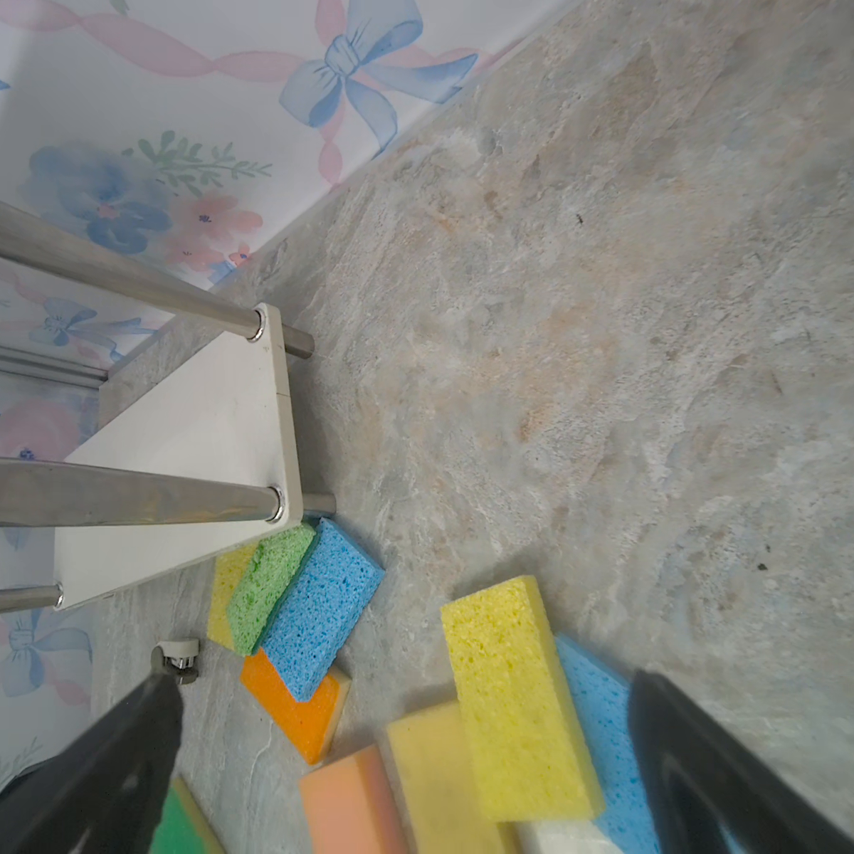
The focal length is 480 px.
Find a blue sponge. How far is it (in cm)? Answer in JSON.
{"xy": [338, 579], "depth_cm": 40.6}
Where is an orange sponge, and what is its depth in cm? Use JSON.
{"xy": [348, 798], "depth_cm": 35.9}
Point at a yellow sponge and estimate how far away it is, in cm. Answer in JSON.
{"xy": [528, 749], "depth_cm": 28.3}
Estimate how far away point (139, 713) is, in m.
0.078
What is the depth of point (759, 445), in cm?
26.2
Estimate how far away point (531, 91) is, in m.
0.379
